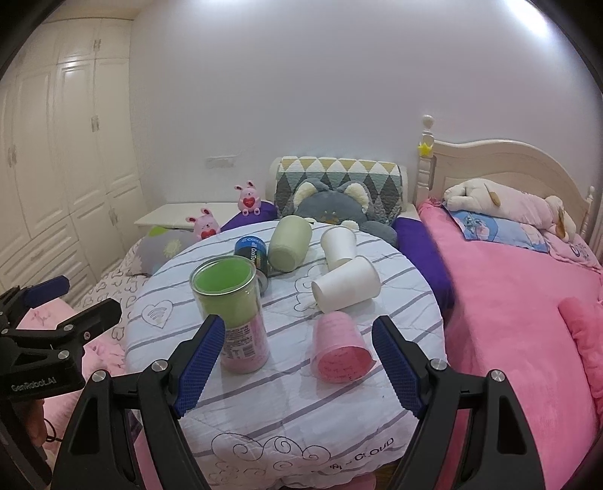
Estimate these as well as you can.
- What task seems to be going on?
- A gripper seems to be about to pick up or arrange cups on a round table.
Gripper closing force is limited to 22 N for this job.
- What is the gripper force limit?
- 22 N
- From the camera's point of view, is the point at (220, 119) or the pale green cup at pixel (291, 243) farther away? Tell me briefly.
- The point at (220, 119), I'd say.
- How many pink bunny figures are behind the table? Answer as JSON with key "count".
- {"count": 2}
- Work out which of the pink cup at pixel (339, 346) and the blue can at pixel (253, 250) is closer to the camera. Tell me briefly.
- The pink cup sits closer.
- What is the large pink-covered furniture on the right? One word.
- Bed
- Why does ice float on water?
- Ice floats because it is less dense than liquid water.
